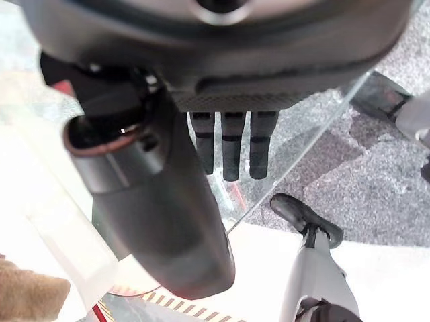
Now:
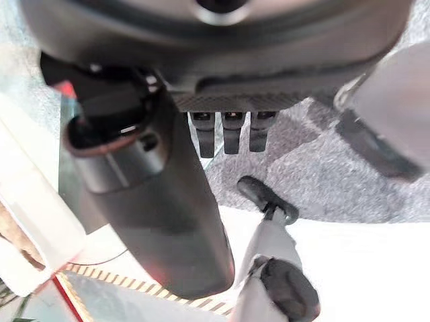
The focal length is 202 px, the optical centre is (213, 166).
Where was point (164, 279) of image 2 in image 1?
on the gripper
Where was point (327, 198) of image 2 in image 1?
[377, 218]
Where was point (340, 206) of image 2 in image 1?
[393, 228]
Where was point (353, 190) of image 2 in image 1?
[408, 210]
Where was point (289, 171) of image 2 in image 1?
[331, 188]
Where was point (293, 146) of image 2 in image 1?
[334, 162]
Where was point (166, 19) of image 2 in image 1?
on the gripper
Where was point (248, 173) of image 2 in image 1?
[282, 190]
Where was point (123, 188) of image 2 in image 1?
on the gripper
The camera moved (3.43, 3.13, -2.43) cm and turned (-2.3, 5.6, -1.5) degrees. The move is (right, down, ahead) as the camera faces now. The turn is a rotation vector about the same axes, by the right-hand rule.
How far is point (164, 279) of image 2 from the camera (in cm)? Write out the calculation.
Same point in image 1: it moves with the camera, so can't triangulate
Estimated depth ~ 9.2 cm
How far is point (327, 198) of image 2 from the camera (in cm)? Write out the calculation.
Same point in image 1: (377, 218)
Lens distortion: small
Corrected for the turn = (377, 218) rotated by (2.3, -5.6, 1.5) degrees = (344, 210)
Parallax in x = 344 - 327 = 17 px
Pixels from centre = 344 - 213 = 131 px
Depth = (focal length * move right - pixels from centre * move ahead) / parallax = (202 * 3.43 - 131 * (-2.43)) / 17 = (692.86 - (-318.33)) / 17 = 1011.19 / 17 = 59.5 cm
